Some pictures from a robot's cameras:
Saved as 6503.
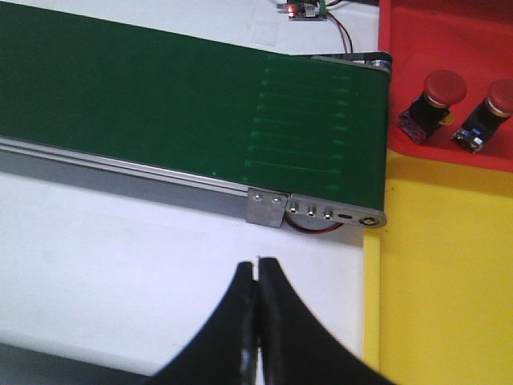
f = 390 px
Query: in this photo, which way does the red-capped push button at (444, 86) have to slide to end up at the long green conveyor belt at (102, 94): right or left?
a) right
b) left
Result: b)
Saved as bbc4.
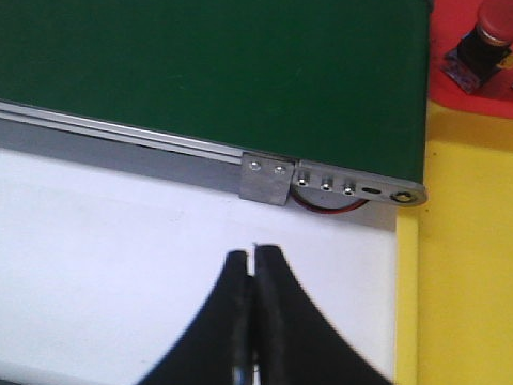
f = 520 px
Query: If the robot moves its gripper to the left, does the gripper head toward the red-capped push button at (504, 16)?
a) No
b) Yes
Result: a)
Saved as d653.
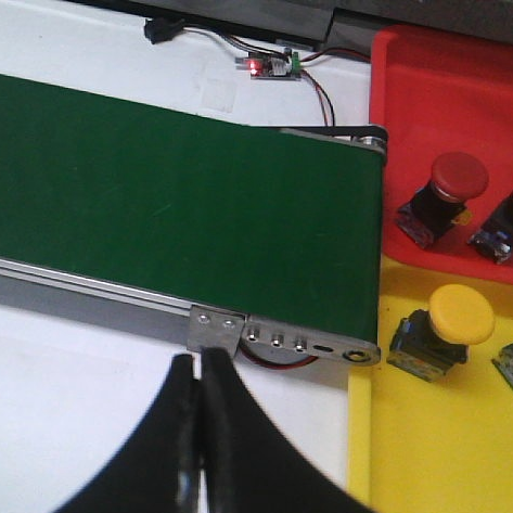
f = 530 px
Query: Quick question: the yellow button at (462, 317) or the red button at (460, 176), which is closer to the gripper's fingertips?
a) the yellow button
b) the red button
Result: a)
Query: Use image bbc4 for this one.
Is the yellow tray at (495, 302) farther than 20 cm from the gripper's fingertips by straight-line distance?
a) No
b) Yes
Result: b)
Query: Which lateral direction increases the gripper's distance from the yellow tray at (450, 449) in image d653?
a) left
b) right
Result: a)
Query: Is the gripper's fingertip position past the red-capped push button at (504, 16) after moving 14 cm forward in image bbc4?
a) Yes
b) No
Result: b)
